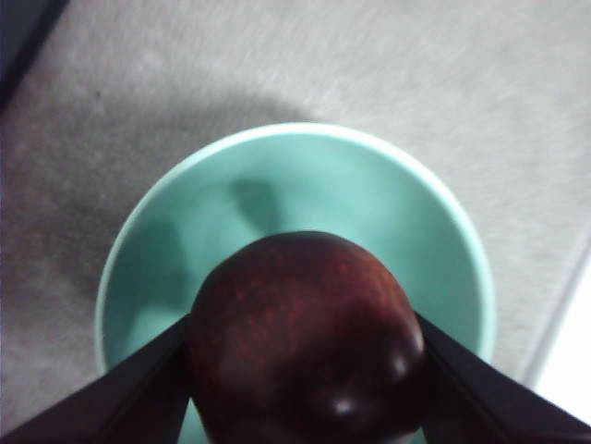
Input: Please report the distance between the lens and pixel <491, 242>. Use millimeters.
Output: 197 mm.
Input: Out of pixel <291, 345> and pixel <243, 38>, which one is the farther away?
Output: Pixel <243, 38>.
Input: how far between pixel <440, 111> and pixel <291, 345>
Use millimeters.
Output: 148 mm.
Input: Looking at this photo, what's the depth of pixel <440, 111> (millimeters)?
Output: 192 mm.
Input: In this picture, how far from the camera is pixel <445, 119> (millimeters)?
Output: 193 mm.
